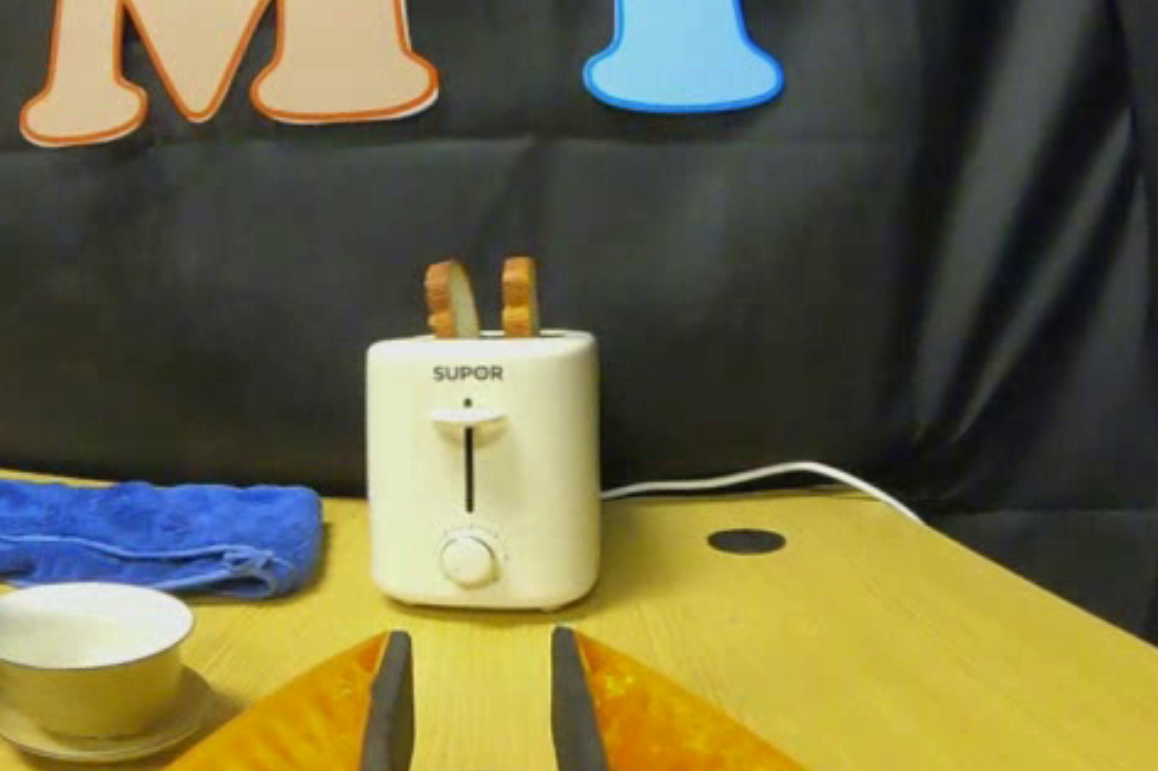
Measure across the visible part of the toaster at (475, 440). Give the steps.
True size ≈ 13.0 cm
Endpoints: (365, 443), (597, 437)
Size in the image = √((597 − 365)² + (443 − 437)²) = 232 px
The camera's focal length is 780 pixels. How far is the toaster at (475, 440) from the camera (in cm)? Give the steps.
Depth = focal length × true size / size in the image = 780 × 13.0 / 232 = 43.7 cm
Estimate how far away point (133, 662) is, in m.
0.22
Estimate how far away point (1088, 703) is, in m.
0.22
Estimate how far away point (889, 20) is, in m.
0.59
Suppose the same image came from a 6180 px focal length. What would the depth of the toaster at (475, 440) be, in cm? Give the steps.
Depth = focal length × true size / size in the image = 6180 × 13.0 / 232 = 346.3 cm
